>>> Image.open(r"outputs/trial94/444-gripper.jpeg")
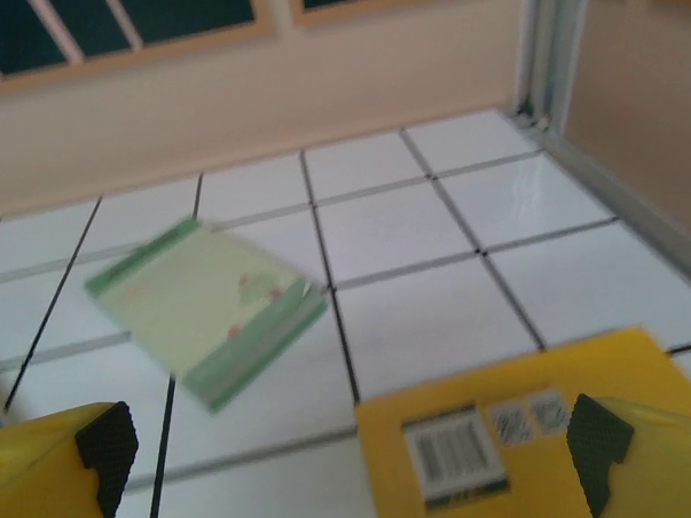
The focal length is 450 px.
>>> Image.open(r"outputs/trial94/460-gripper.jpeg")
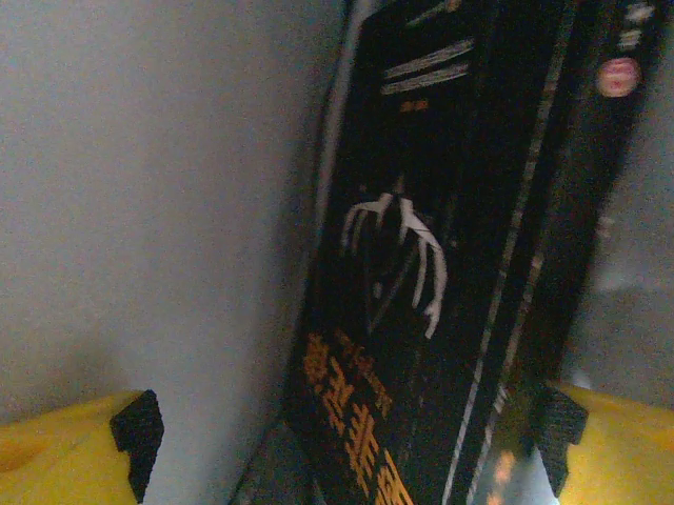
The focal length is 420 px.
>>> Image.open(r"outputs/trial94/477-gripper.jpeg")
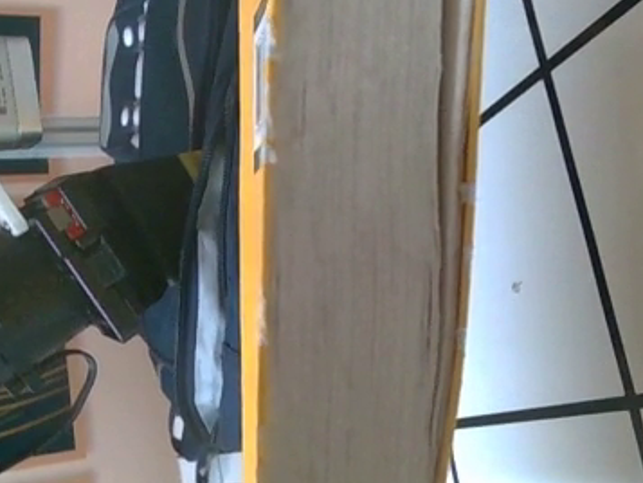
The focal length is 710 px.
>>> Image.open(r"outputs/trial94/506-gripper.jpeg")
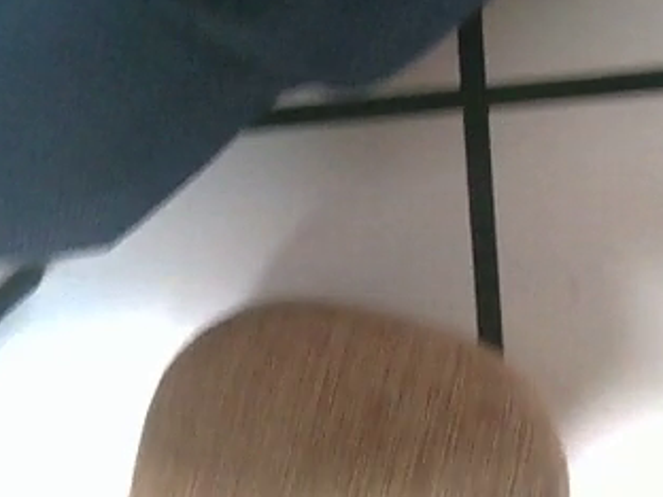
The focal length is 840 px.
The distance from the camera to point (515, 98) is five inches.
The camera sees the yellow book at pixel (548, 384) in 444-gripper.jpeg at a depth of eight inches.
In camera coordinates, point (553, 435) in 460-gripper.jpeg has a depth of three inches.
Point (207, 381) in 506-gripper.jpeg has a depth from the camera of five inches.
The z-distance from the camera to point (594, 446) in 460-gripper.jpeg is three inches.
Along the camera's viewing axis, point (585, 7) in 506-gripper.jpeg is five inches out.
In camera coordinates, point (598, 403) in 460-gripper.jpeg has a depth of three inches.
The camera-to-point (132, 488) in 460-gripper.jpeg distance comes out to three inches.
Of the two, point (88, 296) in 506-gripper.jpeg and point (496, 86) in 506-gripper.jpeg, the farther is point (88, 296) in 506-gripper.jpeg.
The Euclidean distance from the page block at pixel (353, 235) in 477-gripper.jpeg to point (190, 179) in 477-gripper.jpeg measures ten inches.
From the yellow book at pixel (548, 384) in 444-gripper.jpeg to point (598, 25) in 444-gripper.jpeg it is fourteen inches.
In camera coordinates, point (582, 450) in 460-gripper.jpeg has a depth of three inches.
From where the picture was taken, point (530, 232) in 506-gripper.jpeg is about five inches away.
